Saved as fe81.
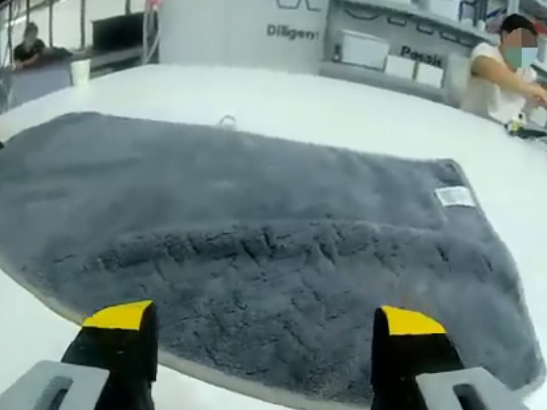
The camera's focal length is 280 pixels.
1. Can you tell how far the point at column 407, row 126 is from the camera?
Approximately 0.546 metres
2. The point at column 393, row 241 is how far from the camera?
Approximately 0.217 metres
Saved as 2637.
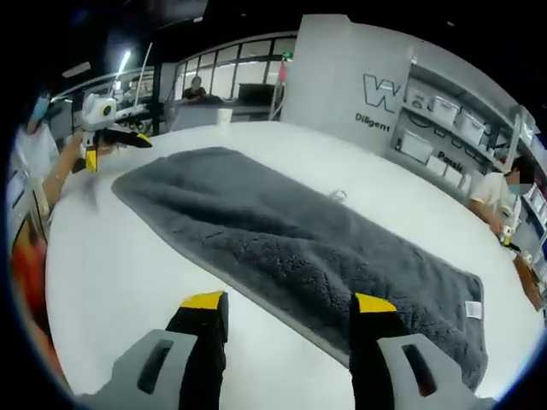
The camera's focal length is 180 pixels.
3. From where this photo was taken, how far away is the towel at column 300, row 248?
Approximately 0.195 metres
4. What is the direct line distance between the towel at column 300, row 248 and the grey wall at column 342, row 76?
Approximately 2.769 metres
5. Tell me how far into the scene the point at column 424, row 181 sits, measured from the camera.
Approximately 0.699 metres
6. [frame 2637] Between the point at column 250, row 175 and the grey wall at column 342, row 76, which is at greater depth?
The grey wall at column 342, row 76
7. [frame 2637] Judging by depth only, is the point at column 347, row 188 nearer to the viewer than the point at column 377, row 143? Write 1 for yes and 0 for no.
1
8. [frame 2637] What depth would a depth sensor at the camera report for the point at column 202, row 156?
Approximately 0.386 metres
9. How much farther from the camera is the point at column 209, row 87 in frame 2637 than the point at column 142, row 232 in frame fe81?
3.697 metres
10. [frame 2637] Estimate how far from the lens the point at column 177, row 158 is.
Approximately 0.365 metres
